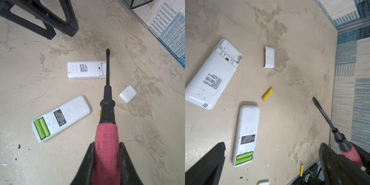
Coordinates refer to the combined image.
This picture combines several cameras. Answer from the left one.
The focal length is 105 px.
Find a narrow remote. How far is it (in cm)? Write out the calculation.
Pixel: (70, 112)
Edges: (55, 108), (66, 128)
Size in the image = √((66 − 55)² + (128 − 108)²) = 23 px
True size ≈ 5.3 cm
Depth = focal length × true size / size in the image = 105 × 5.3 / 23 = 24.2 cm
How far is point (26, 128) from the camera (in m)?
0.247
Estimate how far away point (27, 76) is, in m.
0.290
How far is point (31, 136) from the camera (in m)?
0.243
